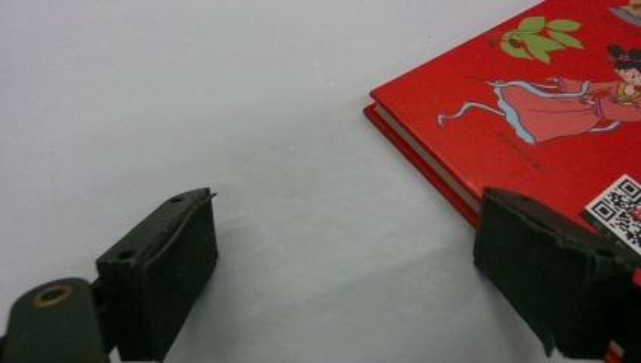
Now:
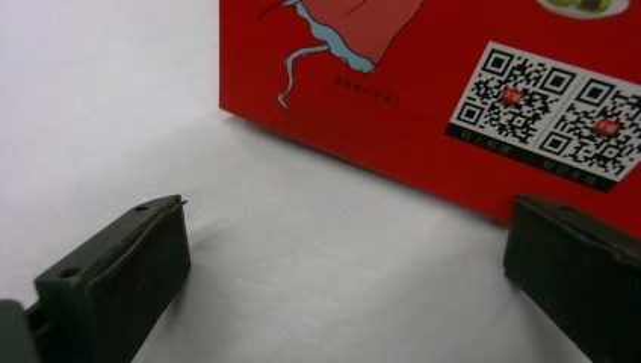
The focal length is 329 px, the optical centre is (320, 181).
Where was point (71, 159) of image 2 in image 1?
[320, 116]
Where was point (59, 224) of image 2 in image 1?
[319, 169]
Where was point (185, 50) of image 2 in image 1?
[403, 37]
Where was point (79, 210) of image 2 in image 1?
[334, 160]
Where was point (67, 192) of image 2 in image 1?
[321, 143]
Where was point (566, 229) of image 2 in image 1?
on the gripper
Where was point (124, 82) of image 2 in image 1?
[354, 57]
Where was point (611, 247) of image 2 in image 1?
on the gripper
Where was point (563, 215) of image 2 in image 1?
on the gripper
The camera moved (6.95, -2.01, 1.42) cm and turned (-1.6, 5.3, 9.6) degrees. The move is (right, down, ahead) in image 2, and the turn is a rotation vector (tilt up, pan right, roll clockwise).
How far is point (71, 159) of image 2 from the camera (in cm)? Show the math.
Same point in image 1: (320, 116)
Lens distortion: small
Corrected for the turn = (320, 116) rotated by (1.6, -5.3, -9.6) degrees = (278, 110)
Shift in x = 278 − 71 = 207 px
Pixels from centre = 278 − 320 = -42 px
Depth = (focal length × move right − pixels from centre × move ahead) ÷ shift = (329 × 6.95 − (-42) × 1.42) ÷ 207 = (2286.55 − (-59.64)) ÷ 207 = 2346.19 ÷ 207 = 11.3 cm
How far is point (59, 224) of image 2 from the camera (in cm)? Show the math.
Same point in image 1: (319, 169)
Lens distortion: small
Corrected for the turn = (319, 169) rotated by (1.6, -5.3, -9.6) degrees = (286, 163)
Shift in x = 286 − 59 = 227 px
Pixels from centre = 286 − 320 = -34 px
Depth = (focal length × move right − pixels from centre × move ahead) ÷ shift = (329 × 6.95 − (-34) × 1.42) ÷ 227 = (2286.55 − (-48.28)) ÷ 227 = 2334.83 ÷ 227 = 10.3 cm
